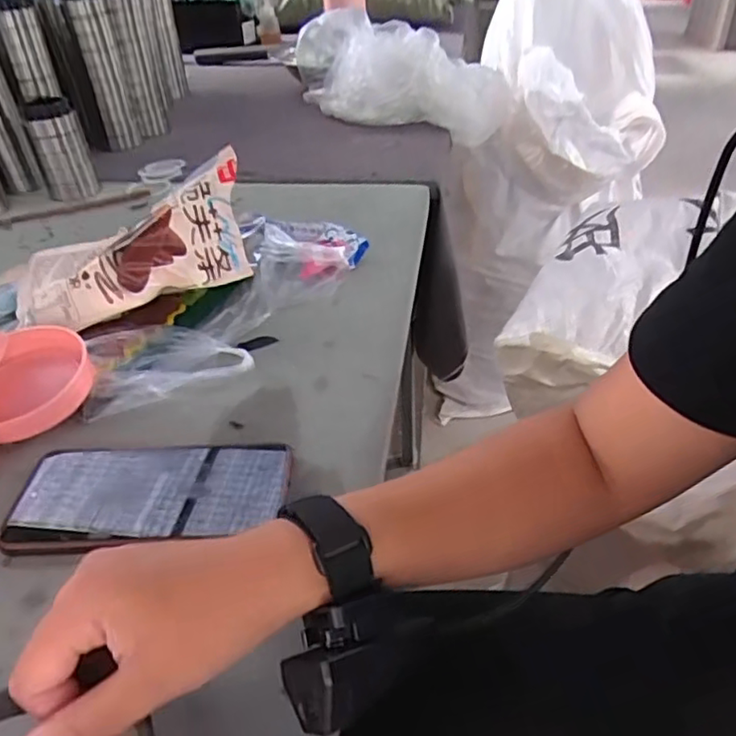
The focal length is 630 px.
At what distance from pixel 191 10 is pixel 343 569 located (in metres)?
1.540

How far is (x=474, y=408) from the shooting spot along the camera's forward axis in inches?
57.30

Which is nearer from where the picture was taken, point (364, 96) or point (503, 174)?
point (364, 96)

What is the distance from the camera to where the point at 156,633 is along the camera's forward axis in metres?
0.246

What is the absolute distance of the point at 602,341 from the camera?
23.00 inches

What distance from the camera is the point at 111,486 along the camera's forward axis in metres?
0.402

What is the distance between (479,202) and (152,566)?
107.8 centimetres

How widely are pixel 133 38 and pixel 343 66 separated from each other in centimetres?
29.6

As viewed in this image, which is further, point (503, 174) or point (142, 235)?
point (503, 174)

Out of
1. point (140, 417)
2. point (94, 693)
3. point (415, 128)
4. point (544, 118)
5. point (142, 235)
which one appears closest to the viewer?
point (94, 693)

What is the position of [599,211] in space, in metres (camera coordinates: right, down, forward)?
(0.262, -0.177, 0.706)

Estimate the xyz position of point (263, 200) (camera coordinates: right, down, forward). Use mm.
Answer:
(-127, -204, 770)

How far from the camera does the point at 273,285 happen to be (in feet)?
1.968

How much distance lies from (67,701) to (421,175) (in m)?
0.684

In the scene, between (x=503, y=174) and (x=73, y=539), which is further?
(x=503, y=174)

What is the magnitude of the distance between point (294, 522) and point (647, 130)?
3.480ft

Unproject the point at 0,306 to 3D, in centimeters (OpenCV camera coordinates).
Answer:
(-32.6, -5.4, 56.6)

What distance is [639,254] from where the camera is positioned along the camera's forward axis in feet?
2.198

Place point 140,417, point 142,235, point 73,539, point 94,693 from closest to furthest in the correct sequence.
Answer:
point 94,693
point 73,539
point 140,417
point 142,235

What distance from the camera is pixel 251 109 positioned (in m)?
1.102

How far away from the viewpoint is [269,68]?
1.205 m

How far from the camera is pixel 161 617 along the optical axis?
0.249 metres

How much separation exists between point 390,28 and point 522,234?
500 millimetres
